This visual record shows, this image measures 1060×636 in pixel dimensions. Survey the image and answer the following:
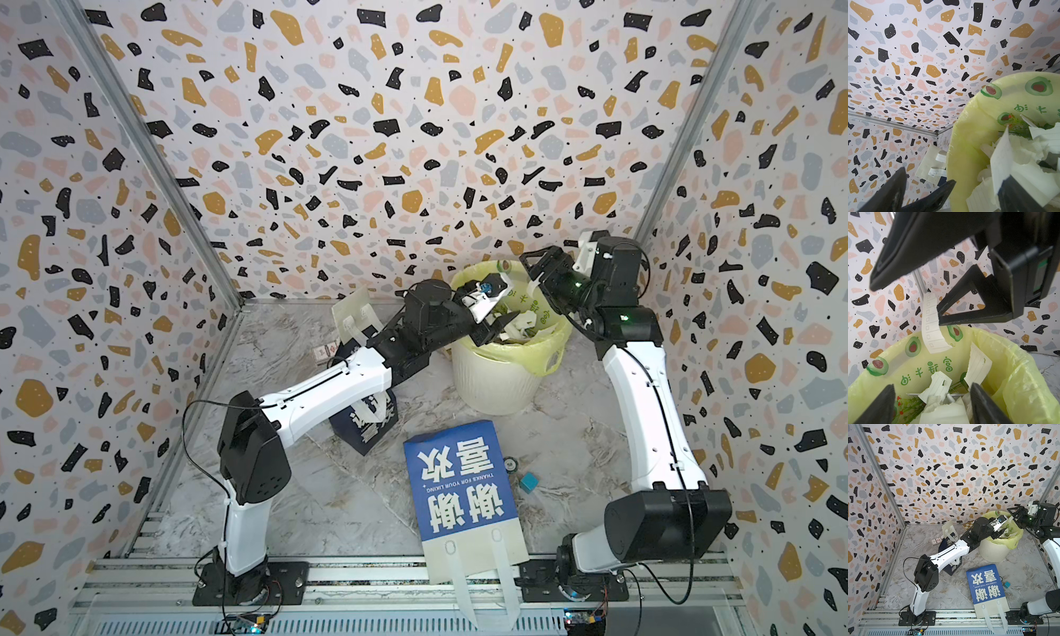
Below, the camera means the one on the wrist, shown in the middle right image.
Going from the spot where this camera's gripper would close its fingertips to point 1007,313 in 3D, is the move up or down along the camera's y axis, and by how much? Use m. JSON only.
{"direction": "up", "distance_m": 0.057}

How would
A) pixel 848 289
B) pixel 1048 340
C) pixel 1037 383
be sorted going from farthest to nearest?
pixel 1048 340
pixel 848 289
pixel 1037 383

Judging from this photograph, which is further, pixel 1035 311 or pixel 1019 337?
pixel 1019 337

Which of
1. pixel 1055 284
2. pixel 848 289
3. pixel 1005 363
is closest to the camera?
pixel 1005 363

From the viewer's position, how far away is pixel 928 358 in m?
0.253

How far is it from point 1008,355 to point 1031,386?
0.129 feet

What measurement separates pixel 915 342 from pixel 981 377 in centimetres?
13.8

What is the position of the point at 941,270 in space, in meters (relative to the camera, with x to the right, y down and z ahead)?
(-0.056, -0.186, 0.500)

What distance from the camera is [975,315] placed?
11.4 cm

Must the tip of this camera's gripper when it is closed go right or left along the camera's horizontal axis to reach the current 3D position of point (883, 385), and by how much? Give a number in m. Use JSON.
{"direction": "left", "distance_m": 0.120}

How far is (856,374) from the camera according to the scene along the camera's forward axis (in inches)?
13.47

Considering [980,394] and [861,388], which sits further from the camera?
[861,388]

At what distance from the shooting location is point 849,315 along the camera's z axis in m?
0.327

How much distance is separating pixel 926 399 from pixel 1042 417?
7.66 inches

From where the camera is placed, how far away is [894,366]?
224 mm

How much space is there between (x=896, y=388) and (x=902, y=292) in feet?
1.289

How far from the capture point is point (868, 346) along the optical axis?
1.250 ft

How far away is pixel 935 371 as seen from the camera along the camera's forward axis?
10.19 inches

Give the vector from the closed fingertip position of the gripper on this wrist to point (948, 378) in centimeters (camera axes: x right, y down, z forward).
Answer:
(0.3, 6.7, 16.1)

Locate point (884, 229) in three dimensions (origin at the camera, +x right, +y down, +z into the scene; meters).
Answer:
(-0.270, -0.320, 0.429)

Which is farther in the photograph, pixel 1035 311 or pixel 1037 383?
pixel 1035 311

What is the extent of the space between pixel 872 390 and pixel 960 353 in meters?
0.181

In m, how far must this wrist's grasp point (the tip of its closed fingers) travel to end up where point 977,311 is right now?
0.073

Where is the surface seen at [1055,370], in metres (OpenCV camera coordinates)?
(0.320, 0.158, 0.442)

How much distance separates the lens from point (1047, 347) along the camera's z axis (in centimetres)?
50.9

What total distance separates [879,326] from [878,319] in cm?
2.7

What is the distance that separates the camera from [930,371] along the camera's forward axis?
25.6 centimetres
